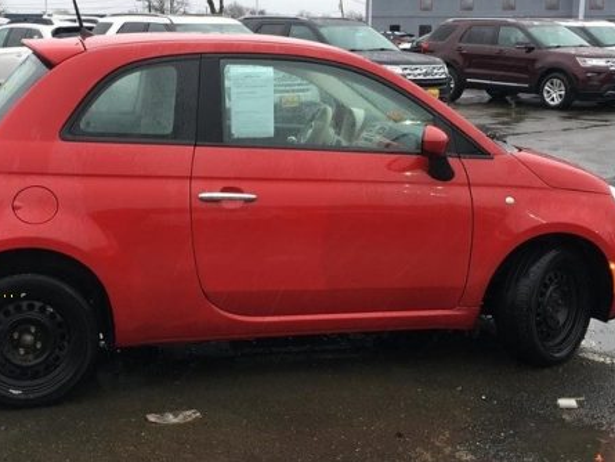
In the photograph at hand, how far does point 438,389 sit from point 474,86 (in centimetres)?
1672

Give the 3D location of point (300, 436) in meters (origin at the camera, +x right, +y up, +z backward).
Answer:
(-0.03, -0.92, -4.26)

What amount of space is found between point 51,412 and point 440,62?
564 inches

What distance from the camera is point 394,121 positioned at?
4.77 metres

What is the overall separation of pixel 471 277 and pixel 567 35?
54.8 feet

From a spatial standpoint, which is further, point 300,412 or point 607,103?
point 607,103

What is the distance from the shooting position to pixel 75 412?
14.5ft

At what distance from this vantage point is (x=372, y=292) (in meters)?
4.72

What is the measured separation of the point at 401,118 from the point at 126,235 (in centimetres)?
151

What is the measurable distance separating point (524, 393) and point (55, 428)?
2304 millimetres

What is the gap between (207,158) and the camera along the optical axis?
4.42 meters

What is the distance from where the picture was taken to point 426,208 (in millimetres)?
4688

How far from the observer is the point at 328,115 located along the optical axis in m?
4.69

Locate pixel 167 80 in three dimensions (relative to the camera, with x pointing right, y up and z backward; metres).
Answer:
(-0.67, 0.72, -4.48)

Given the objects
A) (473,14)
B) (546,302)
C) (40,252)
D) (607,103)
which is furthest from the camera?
(473,14)

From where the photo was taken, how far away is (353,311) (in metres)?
4.74

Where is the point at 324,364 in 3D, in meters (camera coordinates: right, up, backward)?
(0.09, -0.73, -5.15)

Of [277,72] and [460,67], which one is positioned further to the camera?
[460,67]

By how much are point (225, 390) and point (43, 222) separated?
4.19ft

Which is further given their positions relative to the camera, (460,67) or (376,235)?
(460,67)

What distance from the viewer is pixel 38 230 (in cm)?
417

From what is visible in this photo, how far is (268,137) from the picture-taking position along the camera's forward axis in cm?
456

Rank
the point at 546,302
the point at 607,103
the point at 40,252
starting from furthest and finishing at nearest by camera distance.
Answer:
the point at 607,103, the point at 546,302, the point at 40,252
